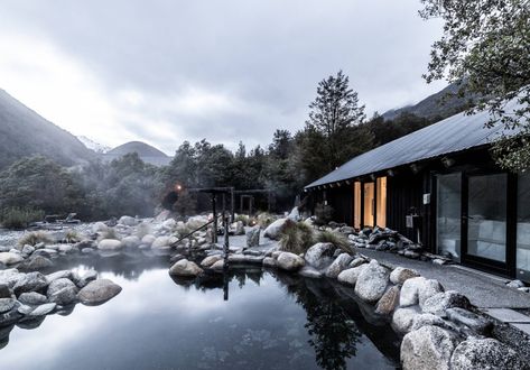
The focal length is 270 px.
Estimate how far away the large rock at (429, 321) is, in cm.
253.1
